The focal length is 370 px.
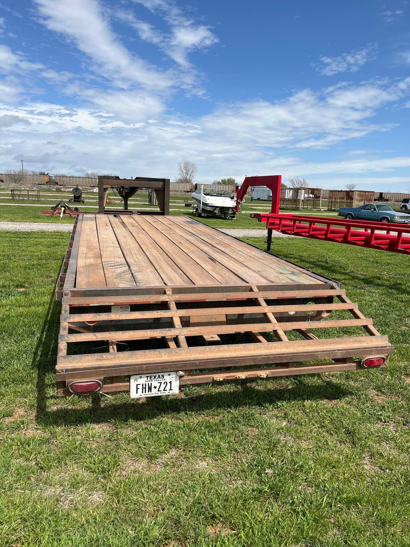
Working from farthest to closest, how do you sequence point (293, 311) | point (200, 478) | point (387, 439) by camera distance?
1. point (293, 311)
2. point (387, 439)
3. point (200, 478)

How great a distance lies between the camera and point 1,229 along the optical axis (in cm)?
1284

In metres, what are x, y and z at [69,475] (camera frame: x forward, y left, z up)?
(2.29, 0.84, -1.24)

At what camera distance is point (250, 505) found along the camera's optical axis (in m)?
2.13

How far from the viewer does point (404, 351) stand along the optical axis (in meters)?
4.31

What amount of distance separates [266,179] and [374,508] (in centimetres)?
887

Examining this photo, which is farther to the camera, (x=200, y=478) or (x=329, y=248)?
(x=329, y=248)

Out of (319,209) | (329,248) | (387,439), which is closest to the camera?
(387,439)

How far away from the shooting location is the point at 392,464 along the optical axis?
8.32ft

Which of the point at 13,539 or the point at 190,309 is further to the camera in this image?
the point at 190,309

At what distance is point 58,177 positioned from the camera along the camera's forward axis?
220 feet

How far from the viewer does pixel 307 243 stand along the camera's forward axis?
13414 mm

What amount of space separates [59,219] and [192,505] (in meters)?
16.8

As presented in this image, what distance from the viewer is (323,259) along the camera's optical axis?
1008 cm

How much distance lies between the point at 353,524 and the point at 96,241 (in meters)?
3.98

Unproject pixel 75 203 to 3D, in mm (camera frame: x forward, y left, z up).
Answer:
(27391, 9571, 5123)

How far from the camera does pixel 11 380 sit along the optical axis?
10.8ft

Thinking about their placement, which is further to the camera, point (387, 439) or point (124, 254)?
point (124, 254)

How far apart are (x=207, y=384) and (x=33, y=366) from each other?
1.67 m

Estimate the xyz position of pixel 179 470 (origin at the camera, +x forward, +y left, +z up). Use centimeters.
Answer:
(238, 16, -126)

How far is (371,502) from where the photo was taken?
2.20 metres

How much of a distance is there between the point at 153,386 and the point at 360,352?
1583 millimetres

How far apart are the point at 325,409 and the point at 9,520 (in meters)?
2.38
